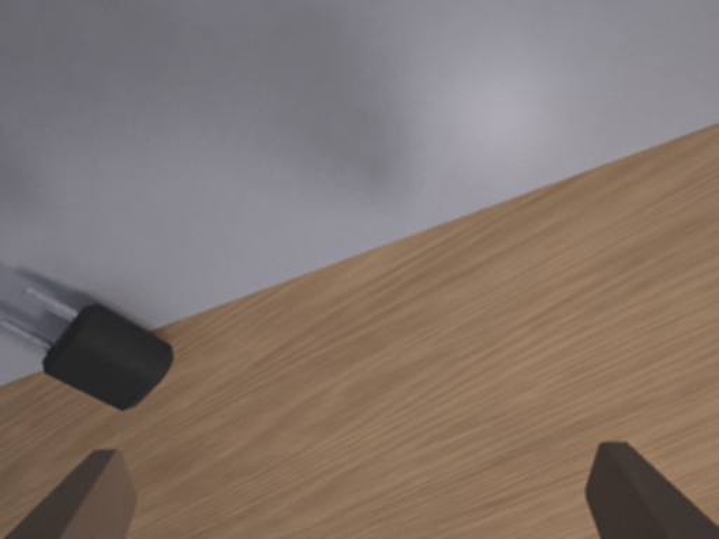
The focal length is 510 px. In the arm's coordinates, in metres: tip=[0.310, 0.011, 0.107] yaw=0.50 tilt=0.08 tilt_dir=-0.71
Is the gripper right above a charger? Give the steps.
Charger: pixel (97, 351)
Where the gripper would land: (350, 242)
Gap right in the picture ~ -0.085 m
Gap up in the picture ~ -0.029 m
Picture right, in the arm's axes = (cos(yaw), sin(yaw)) = (cos(0.50), sin(0.50)) = (0.878, 0.479)
Picture up, in the arm's axes = (-sin(yaw), cos(yaw)) = (-0.479, 0.878)
Move = gap right * picture right + gap up * picture up = -0.085 * (0.878, 0.479) + (-0.029) * (-0.479, 0.878) = (-0.061, -0.066) m
New position = tip + move = (0.310, 0.011) + (-0.061, -0.066) = (0.249, -0.055) m
Distance to move = sqrt((-0.061)**2 + (-0.066)**2) = 0.090 m
Lined up (within 0.02 m)? 0.090 >= 0.02, so no
